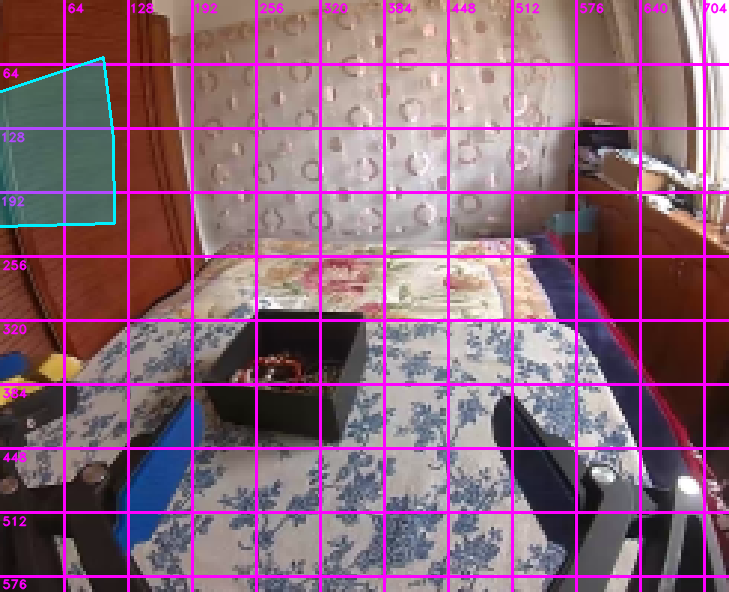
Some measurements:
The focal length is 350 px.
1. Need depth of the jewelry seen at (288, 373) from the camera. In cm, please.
34.4
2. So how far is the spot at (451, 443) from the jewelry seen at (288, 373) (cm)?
17.1
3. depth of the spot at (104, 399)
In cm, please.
34.5
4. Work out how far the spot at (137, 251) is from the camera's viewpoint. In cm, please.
109.7
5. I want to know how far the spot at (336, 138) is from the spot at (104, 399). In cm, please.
196.8
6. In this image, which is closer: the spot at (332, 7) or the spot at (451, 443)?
spot at (451, 443)
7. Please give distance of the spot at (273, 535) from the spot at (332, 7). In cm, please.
235.1
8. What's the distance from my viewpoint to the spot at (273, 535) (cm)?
21.1
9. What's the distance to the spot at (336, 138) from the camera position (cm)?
198.3
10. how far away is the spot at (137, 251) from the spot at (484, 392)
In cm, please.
124.7
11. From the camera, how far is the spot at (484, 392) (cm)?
32.9
